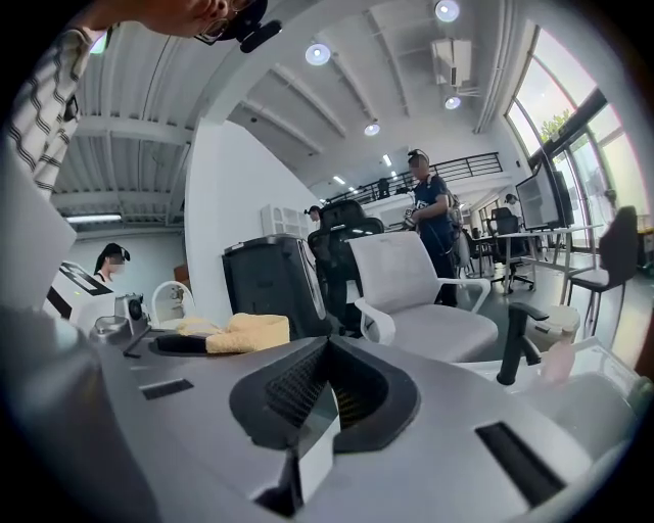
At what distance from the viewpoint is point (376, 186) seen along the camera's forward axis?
19.137 feet

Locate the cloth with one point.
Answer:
[245,332]

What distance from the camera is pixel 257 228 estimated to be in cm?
234.7

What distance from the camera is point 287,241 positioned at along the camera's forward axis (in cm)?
111.3

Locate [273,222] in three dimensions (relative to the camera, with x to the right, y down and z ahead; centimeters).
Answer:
(-89.1, -62.8, 239.9)

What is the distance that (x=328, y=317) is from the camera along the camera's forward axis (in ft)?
4.884

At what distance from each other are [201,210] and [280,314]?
0.997 m

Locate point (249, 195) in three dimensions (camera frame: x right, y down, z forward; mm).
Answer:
(-1288, -1074, 2278)

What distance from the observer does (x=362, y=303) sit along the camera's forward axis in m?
0.636

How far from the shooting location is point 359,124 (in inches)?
192.91

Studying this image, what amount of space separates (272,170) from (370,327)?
3.267 m

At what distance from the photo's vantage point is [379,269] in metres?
0.774

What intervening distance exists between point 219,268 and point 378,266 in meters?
1.148

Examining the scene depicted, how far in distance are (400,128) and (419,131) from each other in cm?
77.2

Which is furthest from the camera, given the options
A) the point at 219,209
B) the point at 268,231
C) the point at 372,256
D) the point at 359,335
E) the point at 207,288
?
the point at 268,231

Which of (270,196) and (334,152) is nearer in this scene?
(270,196)

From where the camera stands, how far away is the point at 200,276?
93.6 cm

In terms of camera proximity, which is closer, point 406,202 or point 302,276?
point 302,276
